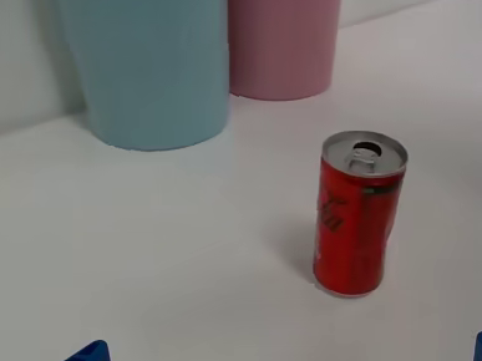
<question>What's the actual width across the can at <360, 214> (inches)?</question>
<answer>Looks like 1.9 in.</answer>
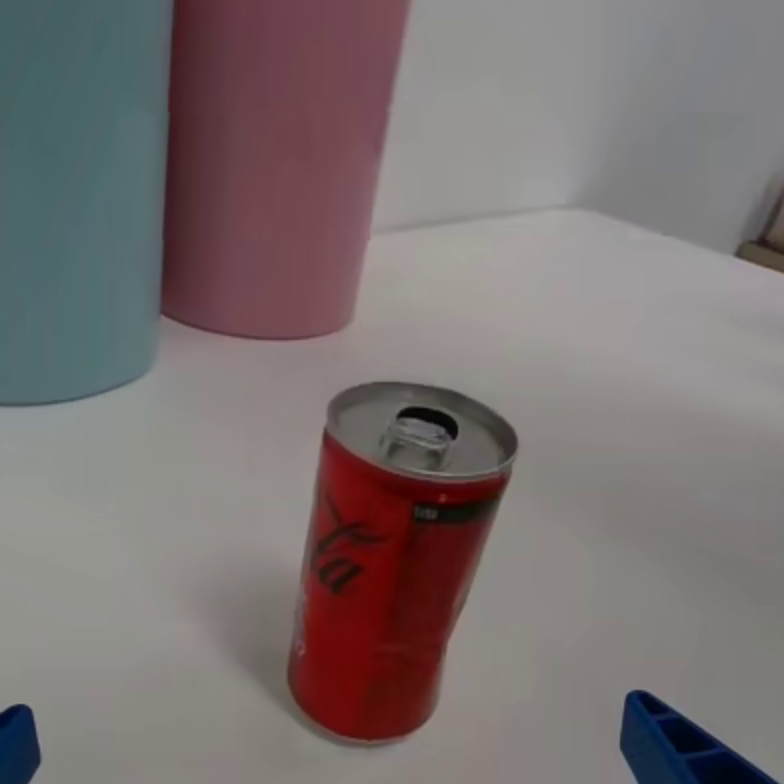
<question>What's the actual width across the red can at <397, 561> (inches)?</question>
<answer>Looks like 1.9 in.</answer>
